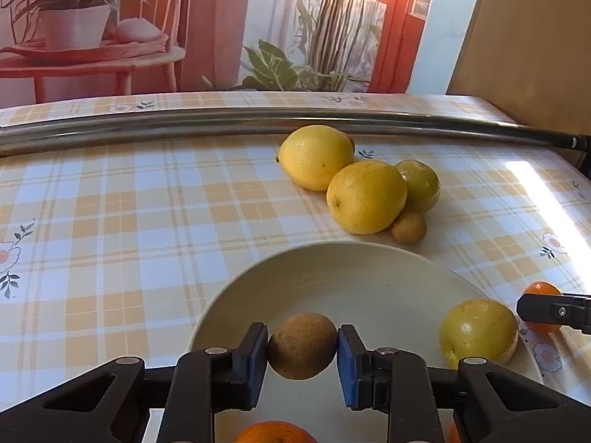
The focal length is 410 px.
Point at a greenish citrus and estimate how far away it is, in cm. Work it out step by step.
Position in the image: (419, 184)
Edges: (413, 159), (426, 212)
Apparent size = √((426 − 413)² + (212 − 159)²) = 55 px
Actual size ≈ 4.4 cm
Distance = focal length × actual size ÷ apparent size = 410 × 4.4 ÷ 55 = 32.8 cm
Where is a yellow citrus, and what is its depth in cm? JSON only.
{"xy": [478, 333], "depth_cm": 18.1}
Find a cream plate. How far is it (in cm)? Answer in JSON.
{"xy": [361, 277], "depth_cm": 23.2}
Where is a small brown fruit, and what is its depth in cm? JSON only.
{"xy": [302, 331], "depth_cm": 12.9}
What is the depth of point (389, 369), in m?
0.099
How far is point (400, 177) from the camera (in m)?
0.284
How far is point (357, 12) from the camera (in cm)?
70.3
